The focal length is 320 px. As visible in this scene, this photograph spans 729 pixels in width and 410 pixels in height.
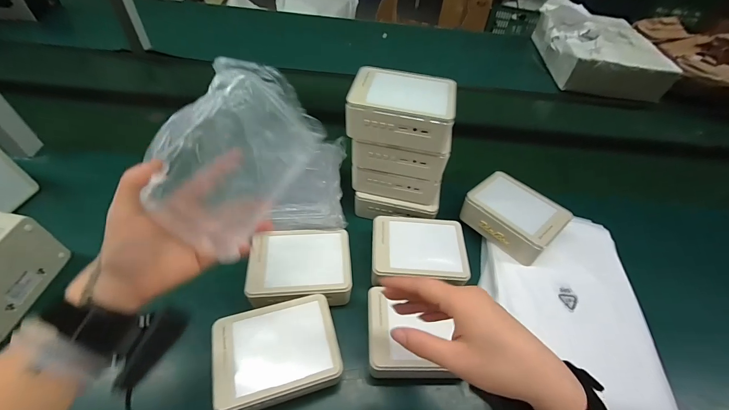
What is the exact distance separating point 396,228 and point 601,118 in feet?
4.107

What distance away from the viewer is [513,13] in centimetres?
231.7

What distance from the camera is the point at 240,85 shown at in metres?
0.299

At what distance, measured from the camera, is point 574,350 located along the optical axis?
0.470 meters

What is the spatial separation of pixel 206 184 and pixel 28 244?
0.316 m

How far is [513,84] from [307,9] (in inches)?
46.63

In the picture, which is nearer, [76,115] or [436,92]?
[436,92]

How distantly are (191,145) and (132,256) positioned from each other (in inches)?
4.13

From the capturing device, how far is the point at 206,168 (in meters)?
0.298

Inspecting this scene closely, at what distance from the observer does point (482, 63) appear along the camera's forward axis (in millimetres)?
1171

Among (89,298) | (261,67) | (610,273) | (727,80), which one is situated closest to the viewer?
(89,298)

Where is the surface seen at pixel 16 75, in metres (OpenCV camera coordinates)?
(-0.892, -0.331, 0.819)

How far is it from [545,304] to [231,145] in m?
0.497

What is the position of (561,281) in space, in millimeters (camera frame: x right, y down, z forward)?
(305, 118, 495)

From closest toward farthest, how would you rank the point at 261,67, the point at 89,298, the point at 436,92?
the point at 89,298 < the point at 261,67 < the point at 436,92

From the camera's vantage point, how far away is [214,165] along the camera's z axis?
0.303 meters

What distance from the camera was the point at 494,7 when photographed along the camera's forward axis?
7.649 feet

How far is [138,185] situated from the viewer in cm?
25.7

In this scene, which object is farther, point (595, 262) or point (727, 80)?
point (727, 80)

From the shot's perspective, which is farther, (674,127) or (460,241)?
(674,127)

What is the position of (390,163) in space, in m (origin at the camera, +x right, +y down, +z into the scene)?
(0.039, -0.062, 0.481)

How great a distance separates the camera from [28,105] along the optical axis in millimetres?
861

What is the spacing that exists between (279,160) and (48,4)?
120.8 cm
